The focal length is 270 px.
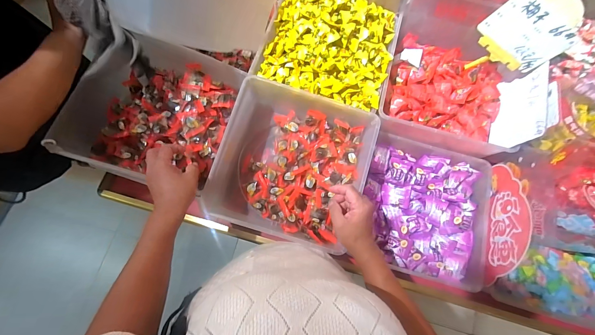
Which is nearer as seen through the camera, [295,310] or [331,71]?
[295,310]

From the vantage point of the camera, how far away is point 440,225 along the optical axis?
628mm

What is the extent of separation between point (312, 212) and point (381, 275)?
193 millimetres

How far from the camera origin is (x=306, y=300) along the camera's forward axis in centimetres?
28.2

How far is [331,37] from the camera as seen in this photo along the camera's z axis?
0.547m

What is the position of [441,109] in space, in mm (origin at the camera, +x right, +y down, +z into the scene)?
(335, -134, 631)

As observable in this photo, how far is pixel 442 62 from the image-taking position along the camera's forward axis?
0.667 meters

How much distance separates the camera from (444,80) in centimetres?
64.9

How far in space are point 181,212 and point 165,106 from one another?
288 mm

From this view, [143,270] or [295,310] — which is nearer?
[295,310]

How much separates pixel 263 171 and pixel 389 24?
1.506 feet

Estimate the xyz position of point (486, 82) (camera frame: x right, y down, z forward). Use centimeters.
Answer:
(47.2, -21.3, 68.0)

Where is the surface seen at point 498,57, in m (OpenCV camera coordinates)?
(0.424, -0.233, 0.575)

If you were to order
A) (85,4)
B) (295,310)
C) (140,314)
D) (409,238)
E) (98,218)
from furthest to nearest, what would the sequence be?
(98,218)
(409,238)
(85,4)
(140,314)
(295,310)

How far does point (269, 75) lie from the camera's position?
2.024 ft

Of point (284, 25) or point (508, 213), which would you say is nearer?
point (508, 213)

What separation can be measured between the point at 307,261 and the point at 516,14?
597 millimetres

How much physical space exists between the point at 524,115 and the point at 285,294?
0.608m

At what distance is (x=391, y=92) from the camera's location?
0.642m

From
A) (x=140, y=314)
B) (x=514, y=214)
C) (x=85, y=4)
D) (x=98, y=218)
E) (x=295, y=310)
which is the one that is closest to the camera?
(x=295, y=310)

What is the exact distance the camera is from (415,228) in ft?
2.026

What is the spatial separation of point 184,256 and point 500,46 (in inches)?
32.63

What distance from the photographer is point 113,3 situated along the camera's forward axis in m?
0.478
